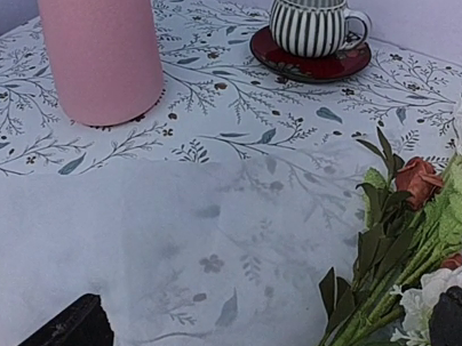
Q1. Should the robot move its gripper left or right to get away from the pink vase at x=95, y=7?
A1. right

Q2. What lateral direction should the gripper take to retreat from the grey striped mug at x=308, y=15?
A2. left

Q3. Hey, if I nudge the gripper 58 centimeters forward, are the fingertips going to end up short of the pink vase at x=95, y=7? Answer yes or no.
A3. no

